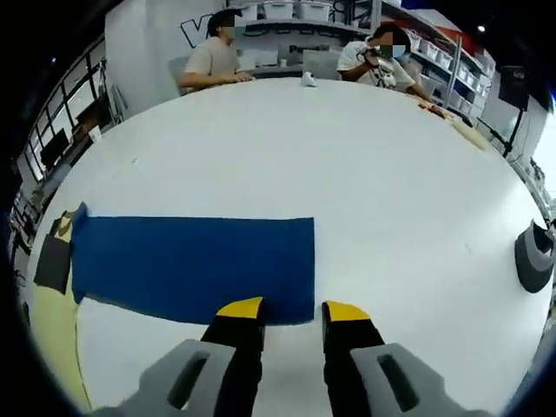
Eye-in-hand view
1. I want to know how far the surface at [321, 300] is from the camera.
Around 12.5 cm
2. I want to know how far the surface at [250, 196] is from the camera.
Around 18.9 cm
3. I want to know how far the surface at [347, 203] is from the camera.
Around 18.3 cm
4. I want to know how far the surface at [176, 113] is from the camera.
Around 42.2 cm
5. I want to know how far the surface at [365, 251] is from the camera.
Around 14.9 cm
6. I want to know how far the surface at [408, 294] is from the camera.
Around 12.1 cm
